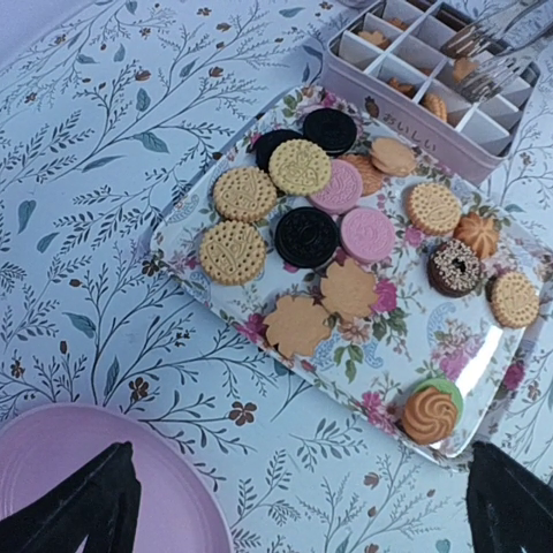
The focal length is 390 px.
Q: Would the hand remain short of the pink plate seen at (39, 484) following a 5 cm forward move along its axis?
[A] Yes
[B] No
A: A
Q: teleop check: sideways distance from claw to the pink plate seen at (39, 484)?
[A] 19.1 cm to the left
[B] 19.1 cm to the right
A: A
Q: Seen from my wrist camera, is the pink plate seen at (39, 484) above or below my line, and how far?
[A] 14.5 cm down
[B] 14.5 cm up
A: A
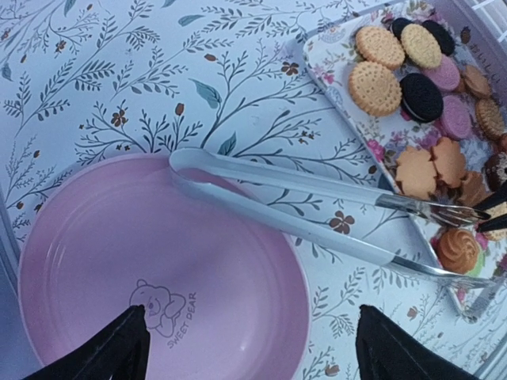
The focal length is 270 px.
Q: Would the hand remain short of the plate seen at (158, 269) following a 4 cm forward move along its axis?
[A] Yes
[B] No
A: A
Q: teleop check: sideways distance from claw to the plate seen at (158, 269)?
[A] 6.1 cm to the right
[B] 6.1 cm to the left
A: B
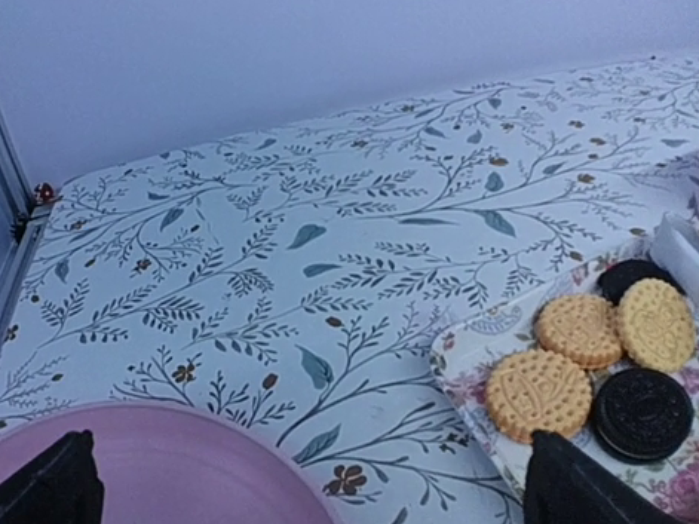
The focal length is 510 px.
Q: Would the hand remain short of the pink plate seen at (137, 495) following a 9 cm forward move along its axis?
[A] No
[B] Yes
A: A
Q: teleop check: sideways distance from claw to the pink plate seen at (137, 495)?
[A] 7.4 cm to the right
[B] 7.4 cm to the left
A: B
